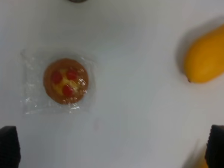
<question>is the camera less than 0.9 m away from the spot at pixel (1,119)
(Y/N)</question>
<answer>Y</answer>
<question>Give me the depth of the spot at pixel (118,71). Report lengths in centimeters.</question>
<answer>38.6 cm</answer>
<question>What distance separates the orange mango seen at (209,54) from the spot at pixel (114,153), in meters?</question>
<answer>0.213 m</answer>
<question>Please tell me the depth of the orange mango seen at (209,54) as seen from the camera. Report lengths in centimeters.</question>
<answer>32.2 cm</answer>
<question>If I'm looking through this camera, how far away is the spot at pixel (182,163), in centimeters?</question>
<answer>36.8 cm</answer>
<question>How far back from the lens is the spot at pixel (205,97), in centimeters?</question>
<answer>37.4 cm</answer>
